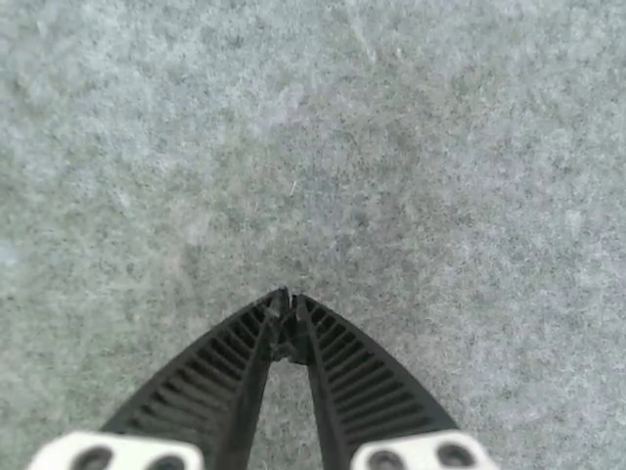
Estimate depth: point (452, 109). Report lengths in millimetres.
174
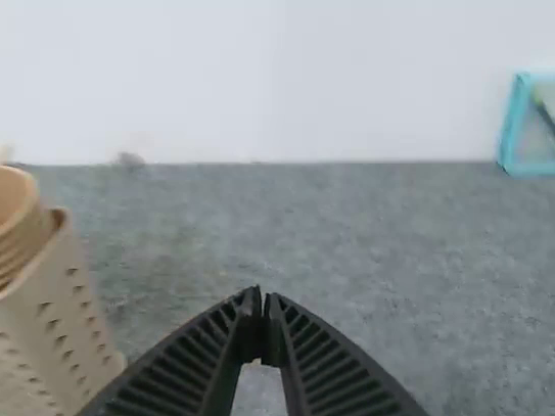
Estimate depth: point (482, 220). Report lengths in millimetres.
495
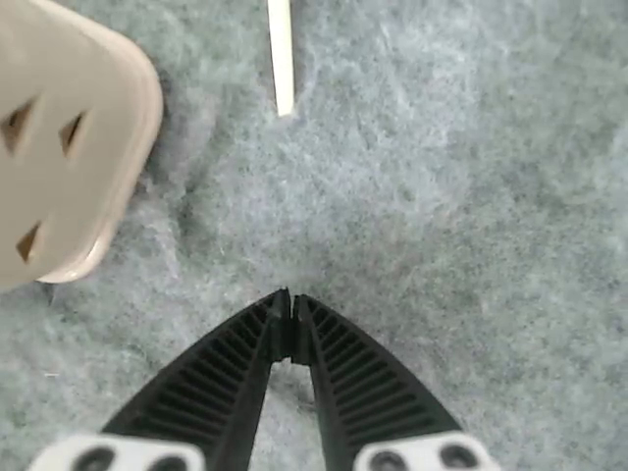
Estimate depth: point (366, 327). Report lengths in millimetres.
127
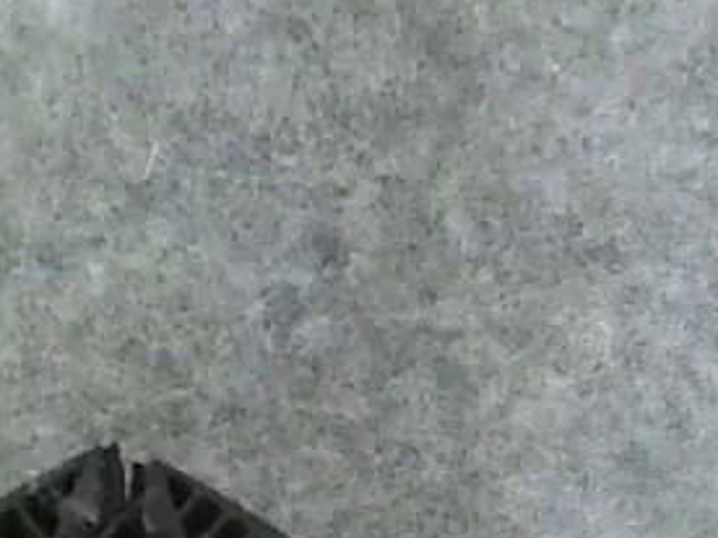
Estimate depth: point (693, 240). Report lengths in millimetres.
182
